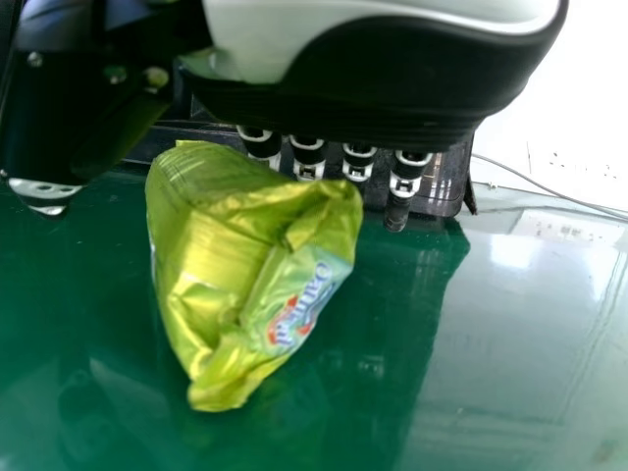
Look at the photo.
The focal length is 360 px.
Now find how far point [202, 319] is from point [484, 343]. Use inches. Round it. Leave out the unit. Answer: 4
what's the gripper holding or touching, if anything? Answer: looks like a shiny yellow-green packet
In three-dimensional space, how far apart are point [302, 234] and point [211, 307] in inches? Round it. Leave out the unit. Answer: 1
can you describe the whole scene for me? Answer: a black and white robot hand reaches in from the top of the view, with a crumpled, shiny yellow-green packet just below it. the surface underneath is glossy, dark green on the left and paler on the right. there's a bright white background at the top right with a thin cable running along it.
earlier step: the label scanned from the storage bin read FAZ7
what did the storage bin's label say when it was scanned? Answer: FAZ7
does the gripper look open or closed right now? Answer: hard to tell from this view
